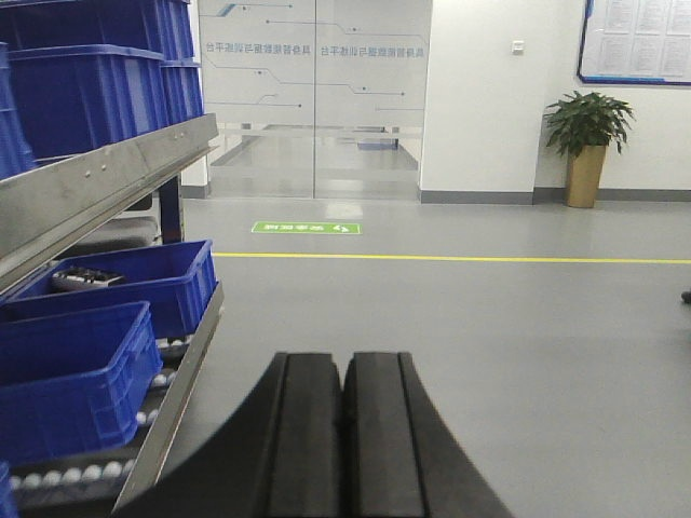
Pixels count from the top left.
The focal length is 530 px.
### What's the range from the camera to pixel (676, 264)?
3.06 m.

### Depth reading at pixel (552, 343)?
2.14 m.

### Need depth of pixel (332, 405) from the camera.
0.10 m.

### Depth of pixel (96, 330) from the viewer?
1.24 m.

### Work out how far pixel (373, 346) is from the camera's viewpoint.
2.09 m.

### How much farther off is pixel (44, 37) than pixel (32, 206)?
0.64 m.

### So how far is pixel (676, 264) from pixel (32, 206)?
3.39 m.

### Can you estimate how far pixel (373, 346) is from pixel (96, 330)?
1.13 m.

